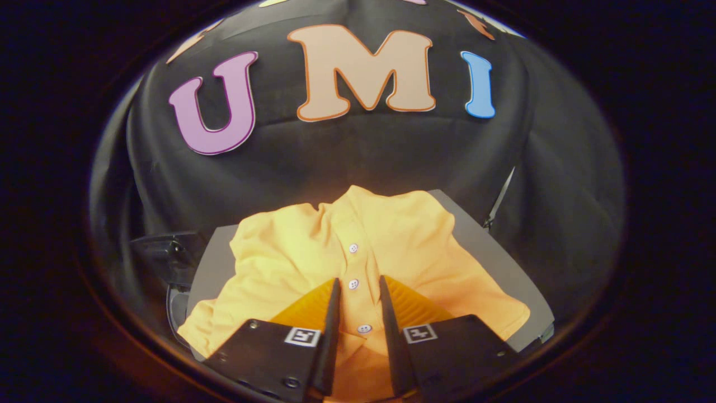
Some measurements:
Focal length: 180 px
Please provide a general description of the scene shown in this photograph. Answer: A buttoned garment in a yellow-orange colour lies on a grey surface, with the two fingers of a gripper extending over it from the bottom of the view. Behind it hangs dark cloth bearing large decorative letters in purple, tan and blue. The wide-angle view is surrounded by a dark, rounded border.
How much is the distance from the surface at (426, 135) to the surface at (414, 308) (centimeters)? Round it. Answer: 48
Camera-to-point near (501, 198) range (centimeters)? Round it. Answer: 73
What is the direct line distance between the point near (501, 198) and the surface at (491, 128) (centimeters)? Round it. Answer: 48
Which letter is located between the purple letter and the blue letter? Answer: The letter M
camera to the surface at (337, 142) distance pls
Give it in centimeters. Round it. Answer: 42
